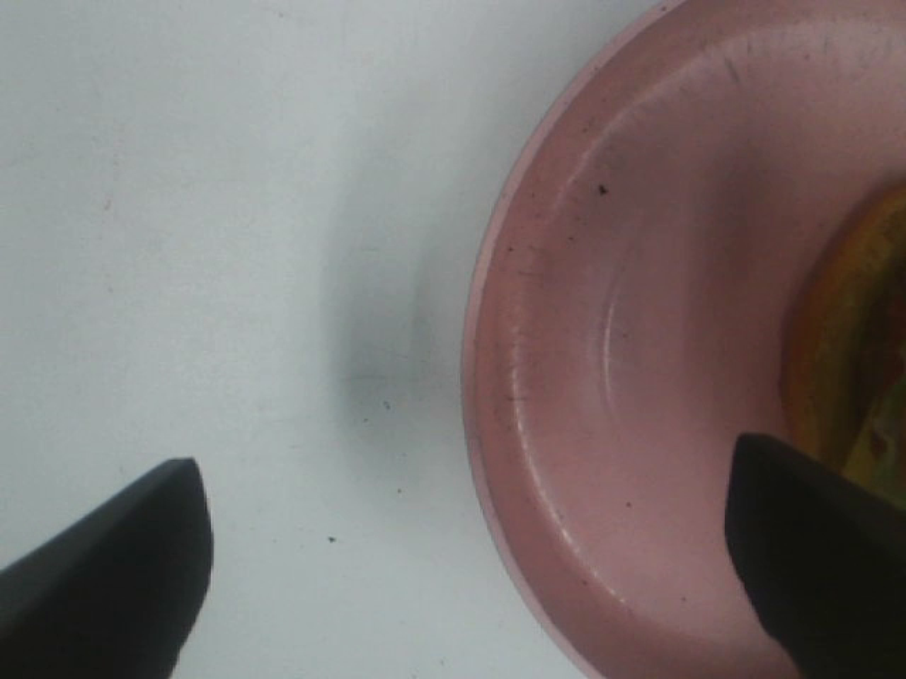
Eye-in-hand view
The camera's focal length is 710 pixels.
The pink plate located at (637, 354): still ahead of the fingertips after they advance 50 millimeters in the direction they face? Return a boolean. True
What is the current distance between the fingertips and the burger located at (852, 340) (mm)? 124
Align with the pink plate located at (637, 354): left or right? right
